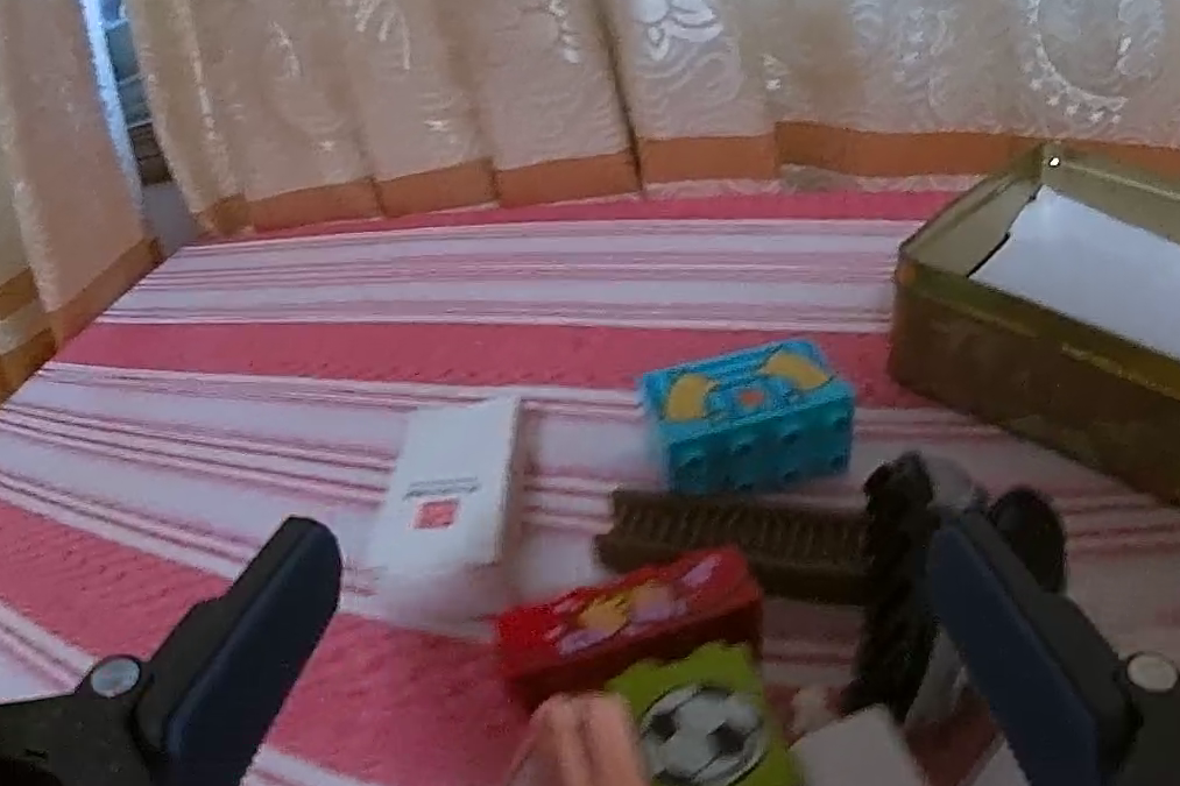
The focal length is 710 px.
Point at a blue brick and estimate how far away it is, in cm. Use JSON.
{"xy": [747, 416], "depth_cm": 21.4}
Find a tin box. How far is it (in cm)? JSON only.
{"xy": [1096, 387], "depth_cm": 19.6}
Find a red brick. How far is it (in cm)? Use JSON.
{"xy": [630, 625], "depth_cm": 15.3}
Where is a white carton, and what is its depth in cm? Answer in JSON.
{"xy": [450, 497], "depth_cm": 20.4}
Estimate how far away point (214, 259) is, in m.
0.480
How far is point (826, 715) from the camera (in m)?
0.131
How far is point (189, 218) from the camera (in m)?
0.520
